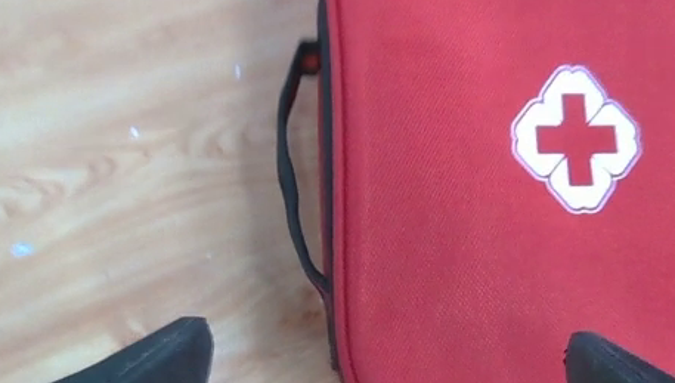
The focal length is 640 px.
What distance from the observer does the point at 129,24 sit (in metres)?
0.370

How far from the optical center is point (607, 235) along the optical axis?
263mm

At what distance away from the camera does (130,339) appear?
0.328 meters

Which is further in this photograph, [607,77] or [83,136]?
[83,136]

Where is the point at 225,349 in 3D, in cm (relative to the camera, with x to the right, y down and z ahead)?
(-5.8, 8.2, 33.0)

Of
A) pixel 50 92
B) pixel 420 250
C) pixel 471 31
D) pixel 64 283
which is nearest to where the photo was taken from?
pixel 420 250

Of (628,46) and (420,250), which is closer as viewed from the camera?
(420,250)

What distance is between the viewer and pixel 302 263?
34.2cm

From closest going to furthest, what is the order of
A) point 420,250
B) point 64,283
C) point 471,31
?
point 420,250
point 471,31
point 64,283

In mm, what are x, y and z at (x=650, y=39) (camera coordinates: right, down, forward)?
(143, -69, 287)

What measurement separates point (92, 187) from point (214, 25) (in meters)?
0.112

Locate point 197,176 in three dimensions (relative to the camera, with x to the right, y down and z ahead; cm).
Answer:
(-7.4, -0.7, 35.2)

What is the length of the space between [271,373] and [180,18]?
202 millimetres

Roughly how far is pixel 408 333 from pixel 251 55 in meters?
0.198

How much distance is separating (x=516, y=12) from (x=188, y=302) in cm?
21.3

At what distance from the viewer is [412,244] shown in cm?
25.2

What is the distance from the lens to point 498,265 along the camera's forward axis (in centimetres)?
25.5

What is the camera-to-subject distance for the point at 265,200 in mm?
351

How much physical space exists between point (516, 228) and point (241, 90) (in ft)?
0.588

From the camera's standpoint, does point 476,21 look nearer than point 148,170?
Yes

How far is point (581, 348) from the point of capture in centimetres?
13.2

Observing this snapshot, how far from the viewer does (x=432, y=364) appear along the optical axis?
241 mm

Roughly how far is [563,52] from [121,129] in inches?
8.99
